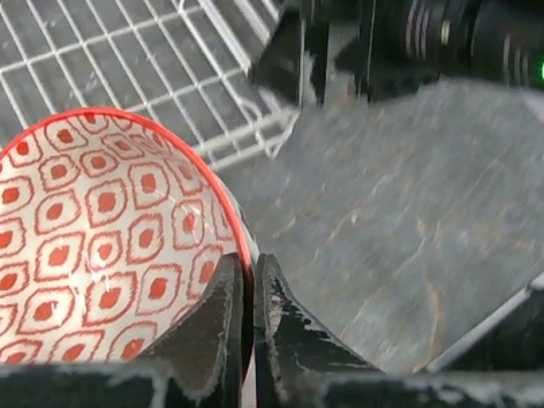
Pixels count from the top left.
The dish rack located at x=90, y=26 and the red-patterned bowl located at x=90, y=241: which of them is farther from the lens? the dish rack
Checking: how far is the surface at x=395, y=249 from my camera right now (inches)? approximately 20.9 inches
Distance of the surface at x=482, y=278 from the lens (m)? approximately 0.544 metres
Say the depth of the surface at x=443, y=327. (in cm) approximately 51.0 centimetres
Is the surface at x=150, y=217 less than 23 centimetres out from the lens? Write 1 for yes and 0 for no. 1
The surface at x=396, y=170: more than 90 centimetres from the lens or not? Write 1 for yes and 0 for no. 0
